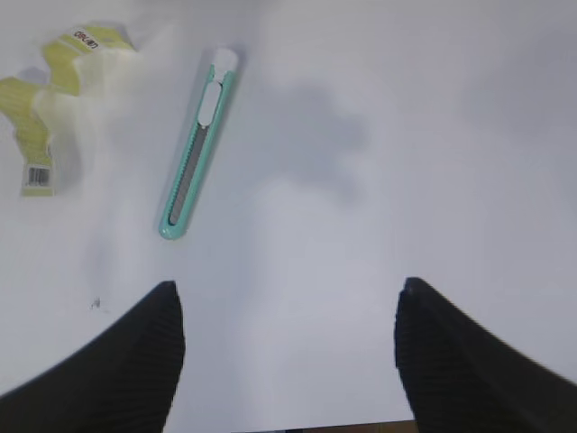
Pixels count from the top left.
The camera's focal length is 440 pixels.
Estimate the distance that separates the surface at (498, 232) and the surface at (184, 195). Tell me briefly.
The distance is about 8.0 inches.
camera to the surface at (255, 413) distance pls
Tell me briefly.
It's roughly 11.7 inches from the lens.
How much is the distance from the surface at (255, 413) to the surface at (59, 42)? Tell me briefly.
roughly 10.3 inches
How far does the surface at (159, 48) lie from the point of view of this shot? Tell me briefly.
Roughly 11.4 inches from the viewpoint.
